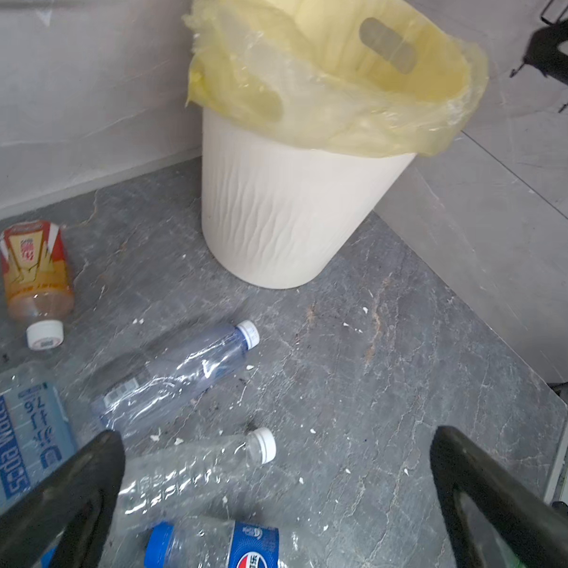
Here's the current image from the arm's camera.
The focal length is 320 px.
Scanning sideways across the image, starting from which edge, left or right, would the orange-labelled bottle at pixel (x=34, y=261) turn up sooner?
Answer:
Left
In a right-to-left scan of the image, is the orange-labelled bottle at pixel (x=34, y=261) met before or after the midpoint?
Answer:
After
